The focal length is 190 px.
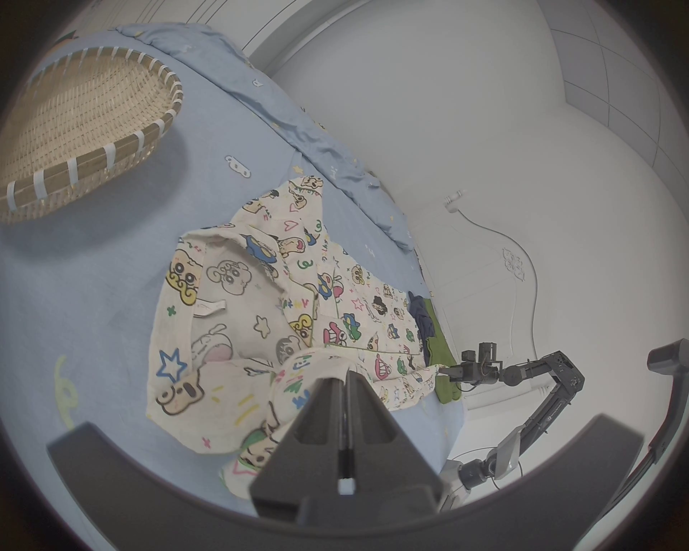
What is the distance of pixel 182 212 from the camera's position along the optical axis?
0.157m

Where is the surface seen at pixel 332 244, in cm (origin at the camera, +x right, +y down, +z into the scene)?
(-2.3, -6.0, 35.9)

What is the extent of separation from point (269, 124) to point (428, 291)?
112.5 cm

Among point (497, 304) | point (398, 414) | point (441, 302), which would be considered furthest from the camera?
point (441, 302)

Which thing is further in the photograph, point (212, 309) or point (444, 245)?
point (444, 245)

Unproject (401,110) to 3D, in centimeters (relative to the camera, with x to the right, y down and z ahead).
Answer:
(46.4, -132.2, 115.0)

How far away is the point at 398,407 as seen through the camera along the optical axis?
30.4 cm

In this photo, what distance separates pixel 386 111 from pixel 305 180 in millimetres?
1430

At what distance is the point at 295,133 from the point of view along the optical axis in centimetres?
46.9

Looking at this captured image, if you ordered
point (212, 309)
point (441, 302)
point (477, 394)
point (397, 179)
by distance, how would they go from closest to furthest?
point (212, 309), point (477, 394), point (441, 302), point (397, 179)

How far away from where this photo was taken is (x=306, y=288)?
0.241 meters

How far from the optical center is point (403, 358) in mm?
413

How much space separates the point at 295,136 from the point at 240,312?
548 millimetres

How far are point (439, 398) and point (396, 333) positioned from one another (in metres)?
0.328

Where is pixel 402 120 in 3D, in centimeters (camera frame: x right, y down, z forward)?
(48.7, -127.9, 122.4)

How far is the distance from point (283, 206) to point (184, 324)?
22.9cm

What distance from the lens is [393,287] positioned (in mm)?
598

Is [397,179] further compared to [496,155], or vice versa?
[397,179]

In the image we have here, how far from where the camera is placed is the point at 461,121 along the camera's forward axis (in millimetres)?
1159

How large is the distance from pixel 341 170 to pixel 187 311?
0.635 meters

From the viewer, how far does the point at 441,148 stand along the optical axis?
1.419 m

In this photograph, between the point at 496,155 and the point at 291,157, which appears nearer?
the point at 291,157

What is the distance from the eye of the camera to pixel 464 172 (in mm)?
1295
